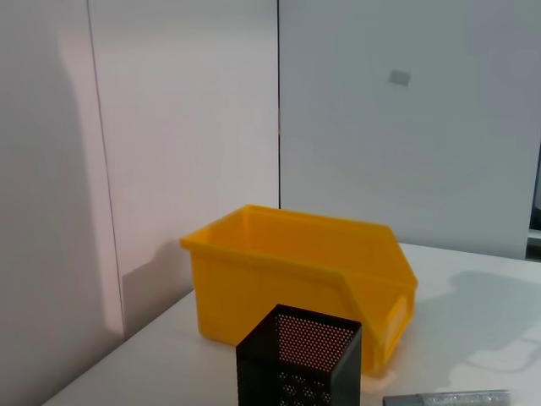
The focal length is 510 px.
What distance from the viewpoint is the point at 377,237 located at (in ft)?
1.831

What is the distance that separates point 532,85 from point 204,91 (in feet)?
1.487

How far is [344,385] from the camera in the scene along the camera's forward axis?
0.356 meters

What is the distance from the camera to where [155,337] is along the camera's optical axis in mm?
576

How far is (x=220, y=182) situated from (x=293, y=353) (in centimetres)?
36.5

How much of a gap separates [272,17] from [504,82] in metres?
0.356

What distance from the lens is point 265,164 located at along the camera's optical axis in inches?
33.60

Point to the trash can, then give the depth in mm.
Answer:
[287,271], 476 mm

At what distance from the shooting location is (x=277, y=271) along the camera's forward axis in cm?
48.4

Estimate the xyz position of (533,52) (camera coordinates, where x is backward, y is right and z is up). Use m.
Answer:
(-0.709, 0.366, 0.209)

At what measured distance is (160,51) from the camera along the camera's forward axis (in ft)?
1.935

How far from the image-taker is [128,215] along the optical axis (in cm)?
57.8

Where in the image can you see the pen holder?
(296, 364)

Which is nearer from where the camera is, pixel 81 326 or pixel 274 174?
pixel 81 326

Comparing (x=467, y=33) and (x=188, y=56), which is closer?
(x=188, y=56)

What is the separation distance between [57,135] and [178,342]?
0.821 feet

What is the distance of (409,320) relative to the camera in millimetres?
545

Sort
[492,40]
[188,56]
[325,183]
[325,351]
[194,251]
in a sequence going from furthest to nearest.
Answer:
1. [325,183]
2. [492,40]
3. [188,56]
4. [194,251]
5. [325,351]

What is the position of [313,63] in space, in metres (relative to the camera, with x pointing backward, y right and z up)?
(-0.827, 0.077, 0.228)
